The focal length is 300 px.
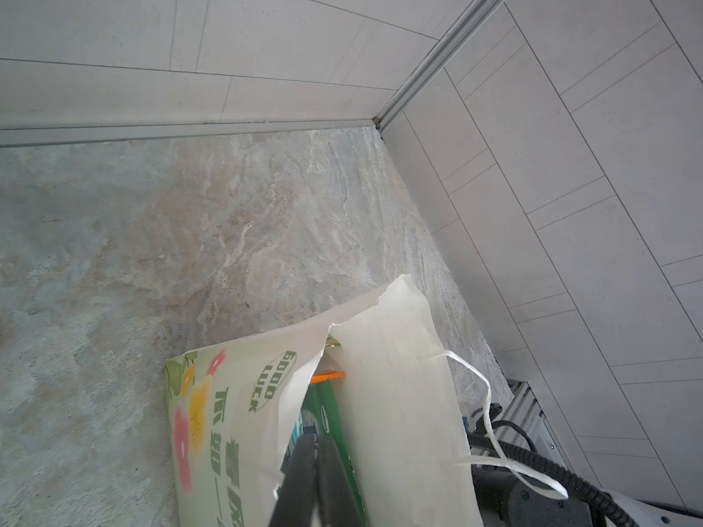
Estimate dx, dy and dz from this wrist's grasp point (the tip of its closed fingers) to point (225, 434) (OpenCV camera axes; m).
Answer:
(-0.061, 0.040, 0.072)

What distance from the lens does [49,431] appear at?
23.9 centimetres

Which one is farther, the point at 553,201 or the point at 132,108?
the point at 553,201

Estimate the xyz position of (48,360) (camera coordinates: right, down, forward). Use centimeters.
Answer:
(-31.3, 9.2, 25.6)

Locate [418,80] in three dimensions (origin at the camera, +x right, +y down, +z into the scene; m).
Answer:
(0.148, -0.403, 0.751)

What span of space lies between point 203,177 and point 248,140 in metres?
0.123

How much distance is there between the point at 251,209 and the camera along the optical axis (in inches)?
18.58

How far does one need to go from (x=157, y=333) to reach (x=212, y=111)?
1.196 ft

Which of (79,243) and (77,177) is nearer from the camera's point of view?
(79,243)

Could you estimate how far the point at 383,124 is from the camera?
2.742 feet

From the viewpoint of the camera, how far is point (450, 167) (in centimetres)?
77.6

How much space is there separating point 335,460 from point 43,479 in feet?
1.148

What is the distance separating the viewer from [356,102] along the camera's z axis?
71.9 cm

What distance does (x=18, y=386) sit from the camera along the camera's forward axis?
0.236m

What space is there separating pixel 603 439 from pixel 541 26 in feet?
2.647

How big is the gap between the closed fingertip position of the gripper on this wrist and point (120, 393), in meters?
0.319

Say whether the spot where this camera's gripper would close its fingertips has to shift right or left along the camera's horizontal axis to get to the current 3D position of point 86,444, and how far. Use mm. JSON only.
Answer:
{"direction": "left", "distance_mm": 254}

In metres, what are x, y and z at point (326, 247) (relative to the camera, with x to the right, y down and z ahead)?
(-0.052, -0.026, 0.544)

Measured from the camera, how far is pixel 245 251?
1.442 feet

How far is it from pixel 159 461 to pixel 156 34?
18.50 inches

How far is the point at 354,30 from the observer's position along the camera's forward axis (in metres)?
0.527

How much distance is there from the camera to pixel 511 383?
0.810 m

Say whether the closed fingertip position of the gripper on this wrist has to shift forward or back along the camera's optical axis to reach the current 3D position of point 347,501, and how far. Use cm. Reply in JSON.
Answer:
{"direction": "back", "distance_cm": 2.6}

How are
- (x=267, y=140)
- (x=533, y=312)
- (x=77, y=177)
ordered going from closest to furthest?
(x=77, y=177)
(x=267, y=140)
(x=533, y=312)

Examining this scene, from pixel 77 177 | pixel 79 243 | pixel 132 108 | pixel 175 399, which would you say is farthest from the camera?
pixel 132 108

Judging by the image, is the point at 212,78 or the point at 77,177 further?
the point at 212,78

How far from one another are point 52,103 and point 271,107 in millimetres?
335
